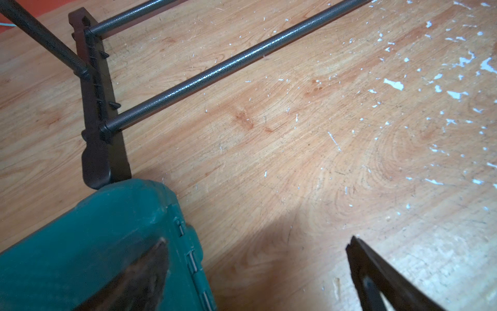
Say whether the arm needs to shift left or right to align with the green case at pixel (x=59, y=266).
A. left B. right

A.

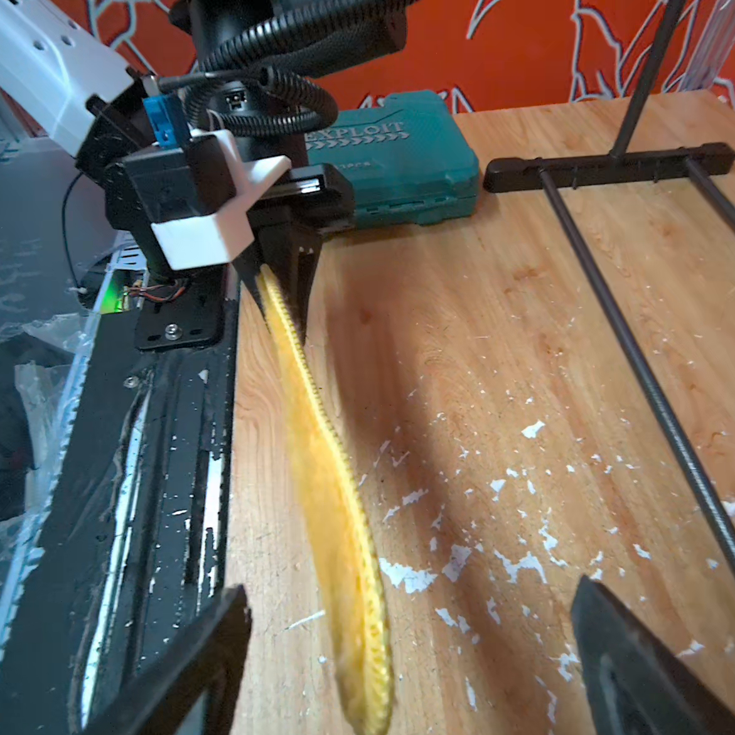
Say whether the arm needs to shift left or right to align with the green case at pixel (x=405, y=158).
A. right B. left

B.

